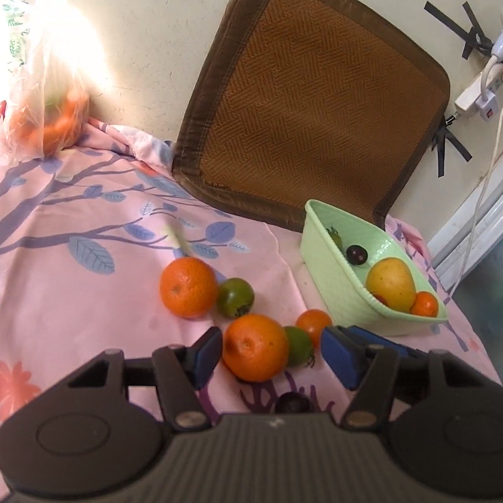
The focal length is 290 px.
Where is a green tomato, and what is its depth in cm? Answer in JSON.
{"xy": [235, 294], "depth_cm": 19.3}
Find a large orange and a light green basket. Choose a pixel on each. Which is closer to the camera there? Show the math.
Large orange: at (255, 351), depth ≈ 15.6 cm
Light green basket: at (339, 280), depth ≈ 25.5 cm
Comparison: 15.6 < 25.5
Answer: large orange
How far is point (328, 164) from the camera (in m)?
0.414
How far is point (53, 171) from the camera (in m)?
0.204
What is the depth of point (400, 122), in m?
0.383
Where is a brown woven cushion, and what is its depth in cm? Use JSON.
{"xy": [313, 100], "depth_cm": 33.6}
